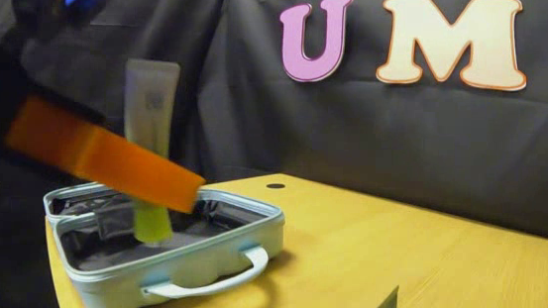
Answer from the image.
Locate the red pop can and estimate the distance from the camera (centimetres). No red pop can in this image.
Would you say the pale blue open suitcase @ <171, 255> lies more than 40 centimeters from where the camera is? (Y/N) N.
